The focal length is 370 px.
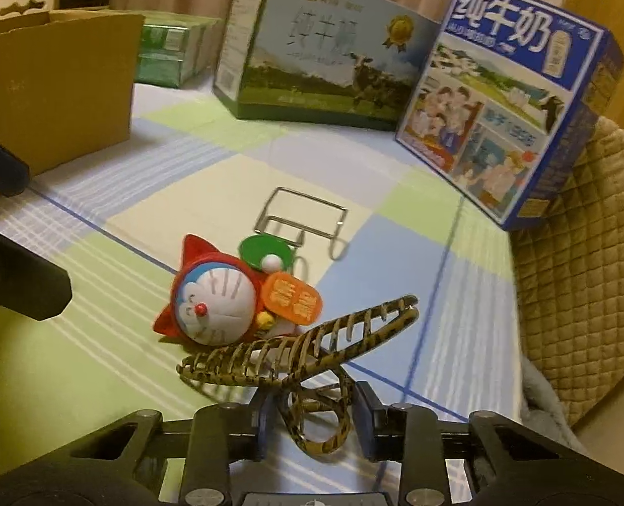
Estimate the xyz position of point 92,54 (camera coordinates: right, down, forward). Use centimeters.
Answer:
(-17.9, -17.1, 24.1)

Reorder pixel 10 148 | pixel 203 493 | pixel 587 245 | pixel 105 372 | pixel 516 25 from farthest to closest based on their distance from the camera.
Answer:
pixel 587 245, pixel 516 25, pixel 10 148, pixel 105 372, pixel 203 493

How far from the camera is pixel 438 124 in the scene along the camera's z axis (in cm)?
46.9

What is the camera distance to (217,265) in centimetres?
16.5

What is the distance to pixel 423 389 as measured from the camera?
194 mm

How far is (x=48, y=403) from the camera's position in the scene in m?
0.126

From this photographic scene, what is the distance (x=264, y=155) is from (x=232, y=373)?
0.283m

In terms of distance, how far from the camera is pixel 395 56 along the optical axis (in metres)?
0.479

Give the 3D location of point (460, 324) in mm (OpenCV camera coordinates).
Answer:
(105, 49, 248)

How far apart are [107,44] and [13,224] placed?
165 millimetres

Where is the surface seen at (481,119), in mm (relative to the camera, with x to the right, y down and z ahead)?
(206, -170, 412)

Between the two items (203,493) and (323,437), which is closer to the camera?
(203,493)

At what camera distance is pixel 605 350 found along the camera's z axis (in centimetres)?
49.2

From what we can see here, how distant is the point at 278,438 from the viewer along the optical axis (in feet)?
0.489

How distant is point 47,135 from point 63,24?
9.4cm

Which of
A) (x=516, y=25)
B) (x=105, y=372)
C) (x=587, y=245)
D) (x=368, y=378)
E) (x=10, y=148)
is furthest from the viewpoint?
(x=587, y=245)

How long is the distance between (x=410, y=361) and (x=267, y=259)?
0.103 m

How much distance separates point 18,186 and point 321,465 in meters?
0.196

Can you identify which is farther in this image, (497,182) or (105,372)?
(497,182)

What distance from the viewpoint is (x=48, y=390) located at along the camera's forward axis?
131mm

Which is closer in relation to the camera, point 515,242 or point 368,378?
point 368,378

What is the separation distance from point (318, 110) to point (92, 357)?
0.429m

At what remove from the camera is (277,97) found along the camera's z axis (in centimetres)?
44.6
